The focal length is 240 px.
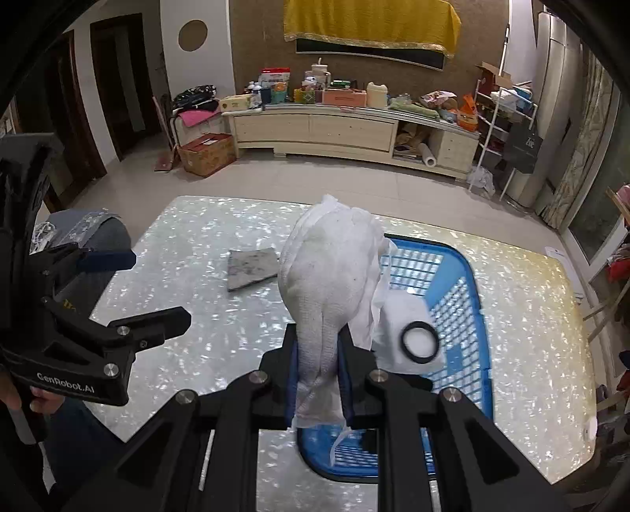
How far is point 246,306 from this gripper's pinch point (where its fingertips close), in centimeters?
25.6

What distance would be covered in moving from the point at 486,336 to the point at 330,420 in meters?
0.174

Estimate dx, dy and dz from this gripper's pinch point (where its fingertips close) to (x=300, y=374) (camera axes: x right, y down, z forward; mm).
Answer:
(-8, 9, -34)

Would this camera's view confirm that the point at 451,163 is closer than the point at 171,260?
No

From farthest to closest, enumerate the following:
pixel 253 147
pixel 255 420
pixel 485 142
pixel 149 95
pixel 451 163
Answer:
pixel 149 95 → pixel 253 147 → pixel 451 163 → pixel 485 142 → pixel 255 420

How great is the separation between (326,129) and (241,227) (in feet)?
4.035

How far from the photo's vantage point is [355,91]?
116.4 cm

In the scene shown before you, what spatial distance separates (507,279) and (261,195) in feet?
4.022

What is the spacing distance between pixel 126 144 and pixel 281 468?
4033mm

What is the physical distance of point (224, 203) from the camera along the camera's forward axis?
21.02 inches

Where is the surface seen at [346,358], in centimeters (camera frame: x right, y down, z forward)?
(1.1, 3.4, 8.6)

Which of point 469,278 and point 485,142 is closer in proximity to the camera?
point 469,278

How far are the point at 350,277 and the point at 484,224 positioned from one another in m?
1.511

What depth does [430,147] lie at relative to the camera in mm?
1484

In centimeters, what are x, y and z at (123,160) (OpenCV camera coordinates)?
(-240.1, -134.1, 205.3)

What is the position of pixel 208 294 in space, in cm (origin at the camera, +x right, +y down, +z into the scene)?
(-18.1, 4.3, 37.2)

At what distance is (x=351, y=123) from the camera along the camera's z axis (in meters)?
1.320

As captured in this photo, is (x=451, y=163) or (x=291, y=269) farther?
(x=451, y=163)

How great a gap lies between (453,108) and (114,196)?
275.6 cm

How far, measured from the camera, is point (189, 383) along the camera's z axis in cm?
27.5

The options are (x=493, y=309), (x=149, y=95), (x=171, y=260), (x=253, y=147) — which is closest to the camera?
(x=493, y=309)

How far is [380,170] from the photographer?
1484 millimetres

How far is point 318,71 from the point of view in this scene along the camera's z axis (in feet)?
3.885

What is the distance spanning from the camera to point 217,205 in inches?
20.82

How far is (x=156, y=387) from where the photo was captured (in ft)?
0.864

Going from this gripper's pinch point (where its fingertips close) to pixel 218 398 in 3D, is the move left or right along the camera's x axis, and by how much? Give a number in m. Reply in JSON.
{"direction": "left", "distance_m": 0.033}

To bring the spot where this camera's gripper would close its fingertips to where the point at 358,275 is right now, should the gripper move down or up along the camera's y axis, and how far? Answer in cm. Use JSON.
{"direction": "up", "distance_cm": 3.3}
